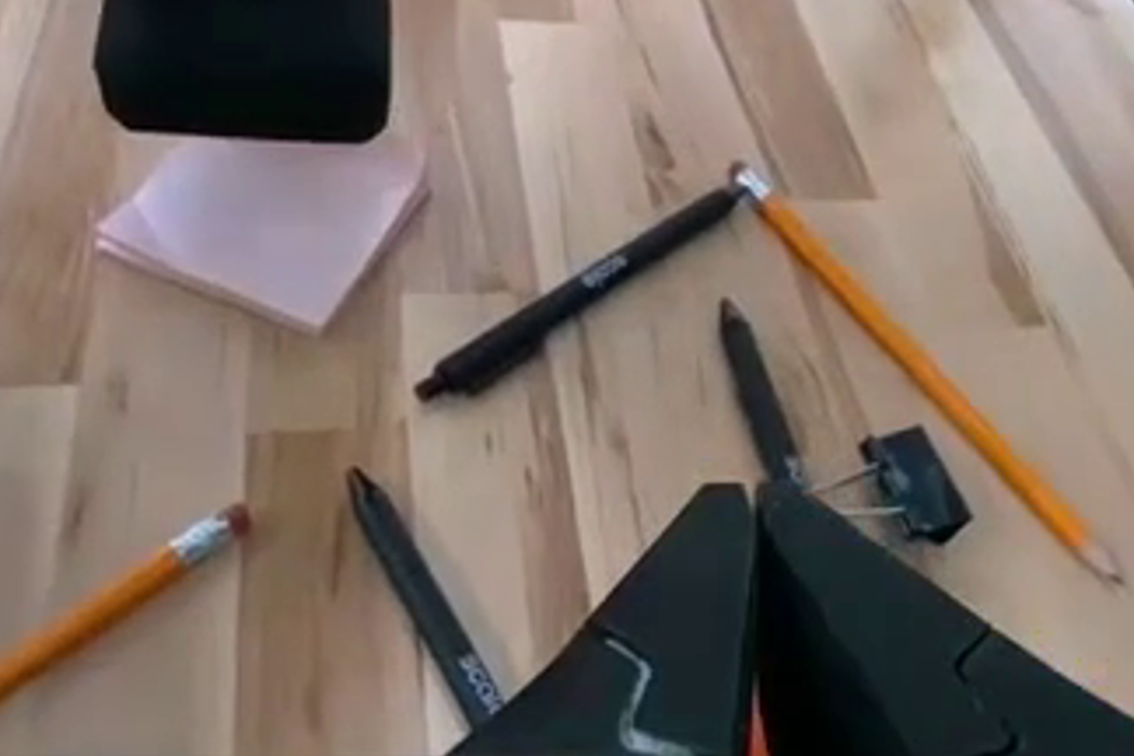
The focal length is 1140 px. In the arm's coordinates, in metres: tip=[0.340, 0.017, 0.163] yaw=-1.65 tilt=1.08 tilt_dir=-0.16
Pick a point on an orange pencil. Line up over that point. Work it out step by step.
Orange pencil: at (806, 246)
Where the gripper would land: below the picture
Gap right in the picture ≈ 0.064 m
Gap up in the picture ≈ 0.229 m
Picture right, in the arm's axes = (cos(yaw), sin(yaw)) = (cos(-1.65), sin(-1.65)) = (-0.079, -0.997)
Picture up, in the arm's axes = (-sin(yaw), cos(yaw)) = (0.997, -0.079)
Move = gap right × picture right + gap up × picture up = 0.064 × (-0.079, -0.997) + 0.229 × (0.997, -0.079) = (0.223, -0.082) m
New position = tip + move = (0.340, 0.017) + (0.223, -0.082) = (0.563, -0.065) m
Distance to move = √(0.223² + (-0.082)²) = 0.238 m
Lined up before moving (within 0.02 m)? 0.238 ≥ 0.02, so no
